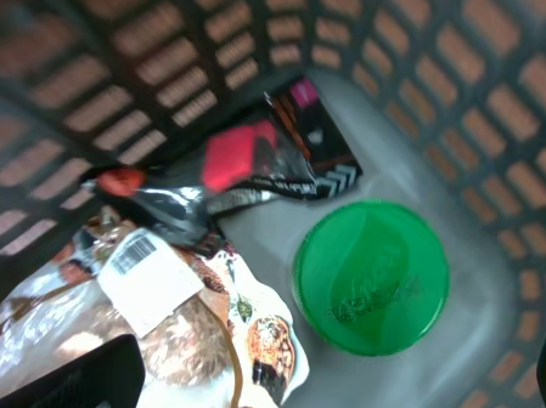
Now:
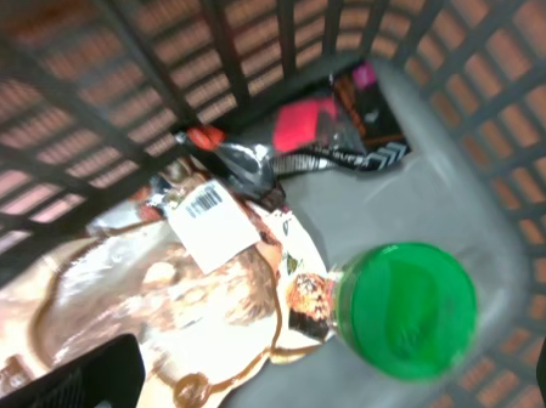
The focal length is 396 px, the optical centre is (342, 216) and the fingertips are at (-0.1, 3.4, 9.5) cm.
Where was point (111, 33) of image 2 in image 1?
out of view
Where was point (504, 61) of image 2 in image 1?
[455, 60]
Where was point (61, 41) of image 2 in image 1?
out of view
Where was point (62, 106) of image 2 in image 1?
out of view
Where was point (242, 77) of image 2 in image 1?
[163, 109]
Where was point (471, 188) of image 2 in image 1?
[441, 203]
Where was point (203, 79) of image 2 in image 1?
[113, 119]
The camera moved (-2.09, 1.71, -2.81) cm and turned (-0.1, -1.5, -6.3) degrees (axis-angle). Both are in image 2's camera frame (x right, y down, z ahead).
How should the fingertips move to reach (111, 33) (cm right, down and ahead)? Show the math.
Match in image 1: out of view, so can't triangulate
Depth ≈ 14.6 cm
Right of the camera = (x - centre x) · depth / focal length = (111 - 342) · 14.6 / 396 = -8.5 cm
Down from the camera = (y - centre y) · depth / focal length = (33 - 216) · 14.6 / 396 = -6.7 cm
Offset = (right, down, depth) - fingertips = (-8.5, -6.7, 14.6) - (-0.1, 3.4, 9.5) = (-8.4, -10.1, 5.1) cm
Between the fingers? no
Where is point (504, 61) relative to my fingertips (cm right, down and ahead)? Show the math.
Match in image 1: (455, 60)
Lens distortion: small
Without the rotation = (455, 60) rotated by (0.1, 1.5, 6.3) degrees = (483, 72)
Parallax in x = 483 - 504 = -21 px
Pixels from centre = 483 - 342 = 141 px
Depth = (focal length · move right - pixels from centre · move ahead) / parallax = (396 · (-2.09) - 141 · (-2.81)) / (-21) = (-827.64 - (-396.21)) / (-21) = -431.43 / (-21) = 20.5 cm
Right of the camera = (x - centre x) · depth / focal length = (504 - 342) · 20.5 / 396 = 8.4 cm
Down from the camera = (y - centre y) · depth / focal length = (61 - 216) · 20.5 / 396 = -8.0 cm
Offset = (right, down, depth) - fingertips = (8.4, -8.0, 20.5) - (-0.1, 3.4, 9.5) = (8.5, -11.4, 11.0) cm
Between the fingers? no
